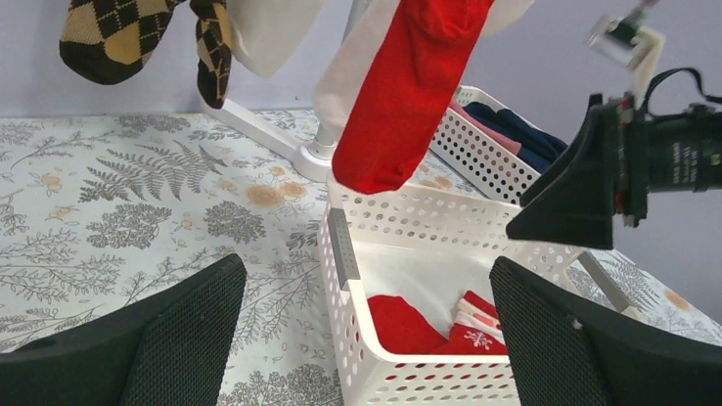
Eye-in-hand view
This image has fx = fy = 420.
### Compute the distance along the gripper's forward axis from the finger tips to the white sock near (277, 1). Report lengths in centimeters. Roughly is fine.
29 centimeters.

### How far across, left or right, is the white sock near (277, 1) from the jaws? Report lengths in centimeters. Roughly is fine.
8 centimeters to the left.

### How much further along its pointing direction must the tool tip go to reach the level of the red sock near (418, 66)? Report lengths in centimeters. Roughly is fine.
15 centimeters.

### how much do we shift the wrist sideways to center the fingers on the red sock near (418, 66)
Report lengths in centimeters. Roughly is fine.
3 centimeters to the right.

